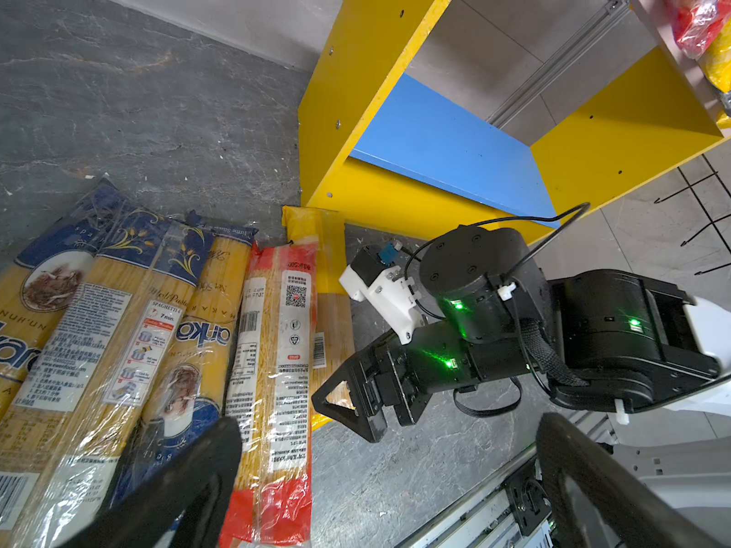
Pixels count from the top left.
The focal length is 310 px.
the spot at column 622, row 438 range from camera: 26 in
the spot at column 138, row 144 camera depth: 15 in
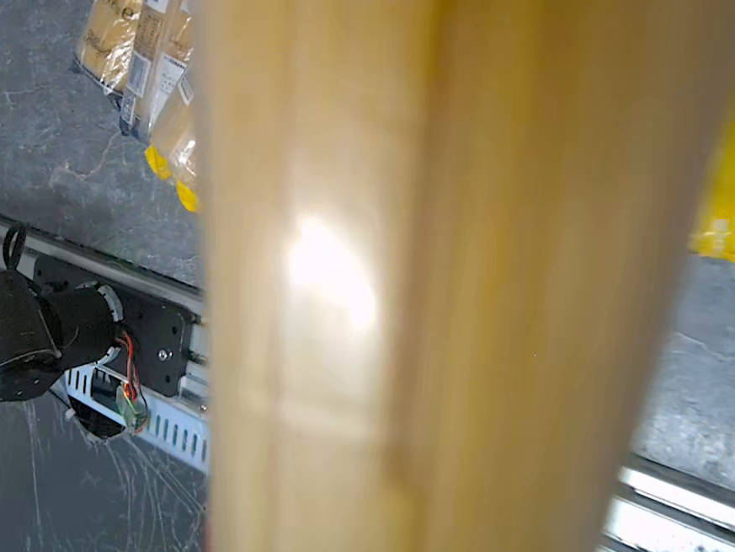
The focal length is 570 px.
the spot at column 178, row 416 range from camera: 19 in
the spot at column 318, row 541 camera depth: 3 in
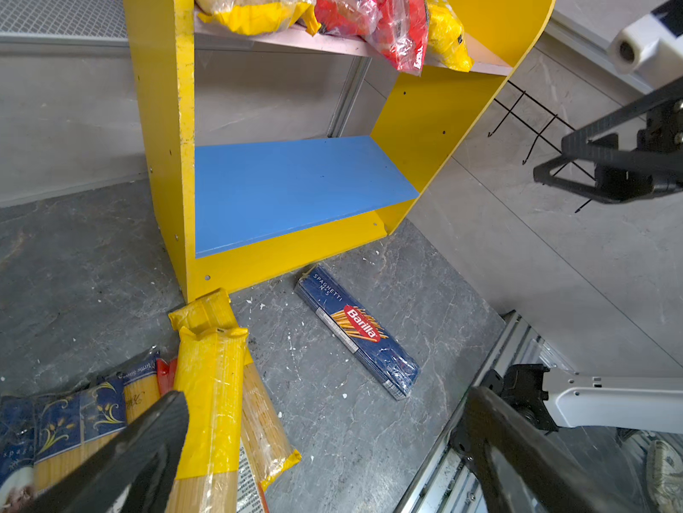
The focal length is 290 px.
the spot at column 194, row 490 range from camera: 12 in
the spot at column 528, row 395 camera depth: 18 in
